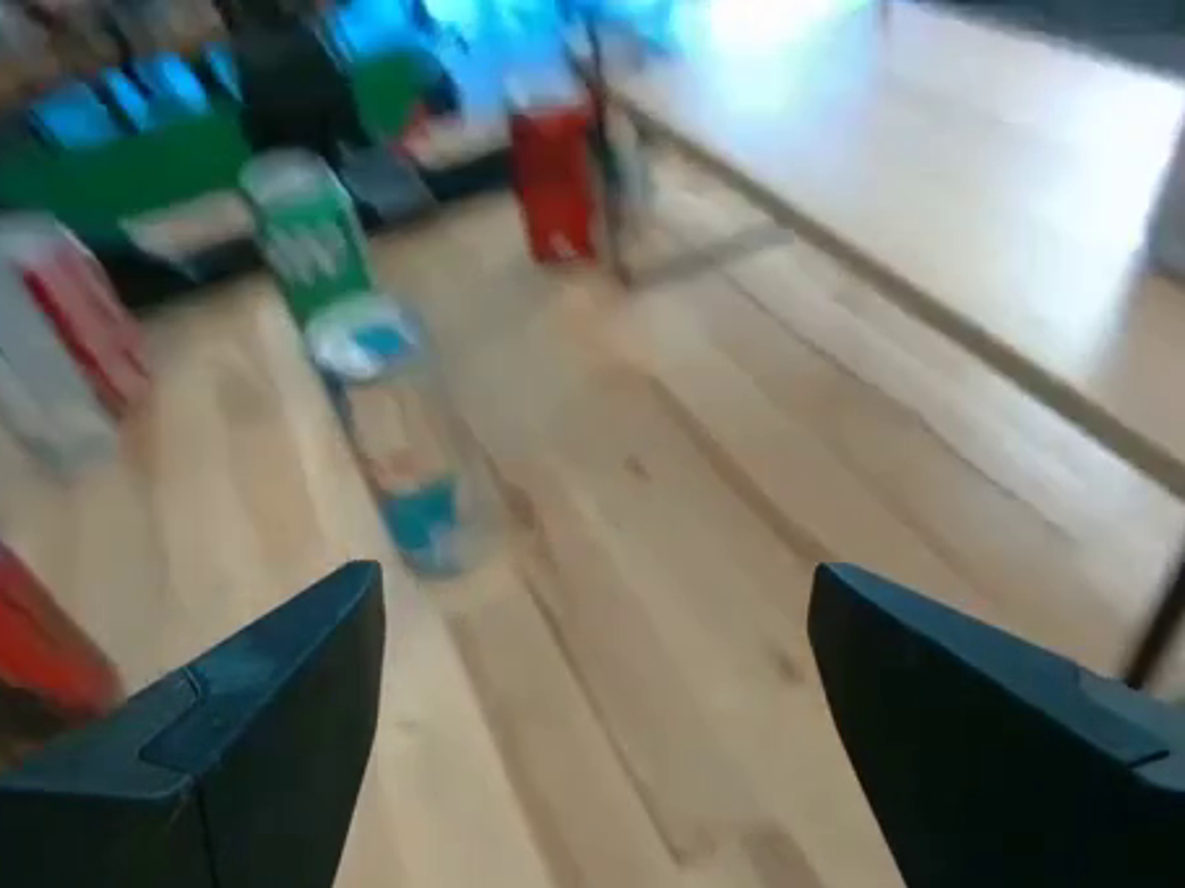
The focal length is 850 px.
Would the blue can at column 368, row 350 need a longer hook than the red can at column 553, row 118 to pull it in to the camera? No
An arrow drawn on the photo from the blue can at column 368, row 350 to the red can at column 553, row 118 points which way horizontally, right or left? Right
If the screen darkens row by row starting at the top, which of the blue can at column 368, row 350 or the red can at column 553, row 118 goes dark first? The red can
Plotting raw top-origin pixel (x, y) centers on a standard y-up chart, which point sits nearer the chart's bottom, the red can at column 553, row 118 or the blue can at column 368, row 350? The red can
With equal real widths, which would appear narrower in the image: the blue can at column 368, row 350 or the red can at column 553, row 118? The red can
To centre the blue can at column 368, row 350 in the next shot, should the wrist yaw left or right? Left
